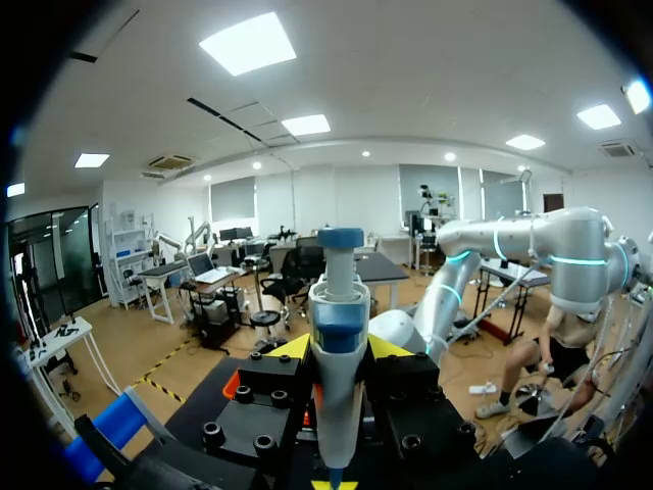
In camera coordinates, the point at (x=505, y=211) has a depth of 4.486 m.
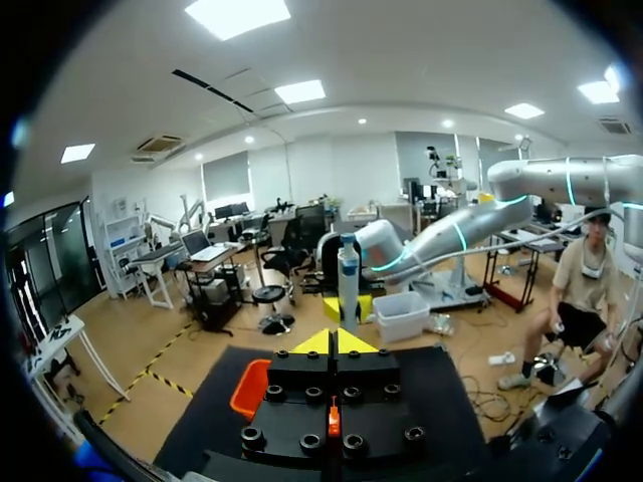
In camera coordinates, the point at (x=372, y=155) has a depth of 4.628 m.
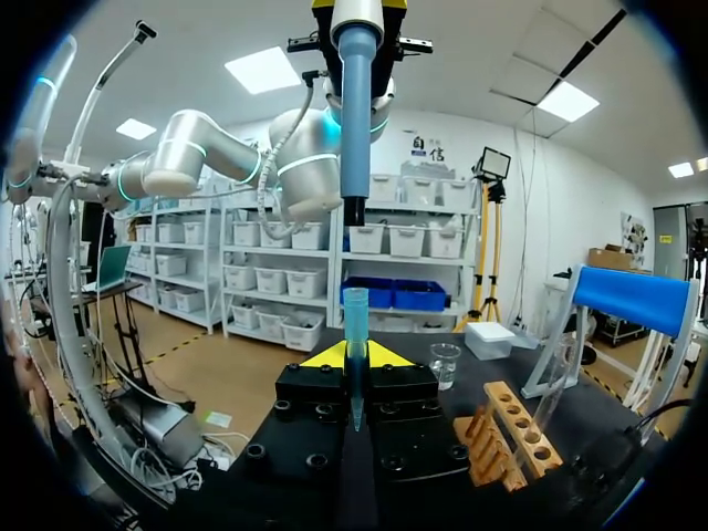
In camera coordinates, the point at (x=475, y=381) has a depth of 0.413 m.
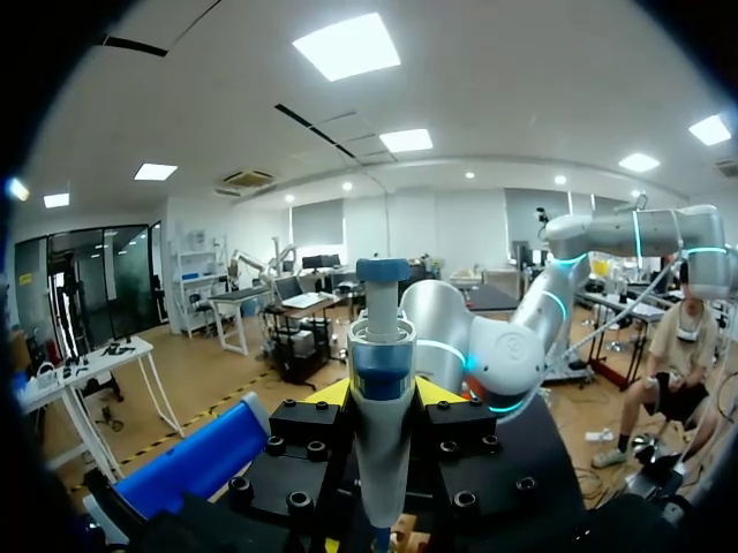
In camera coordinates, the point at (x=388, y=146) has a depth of 2.843 m.
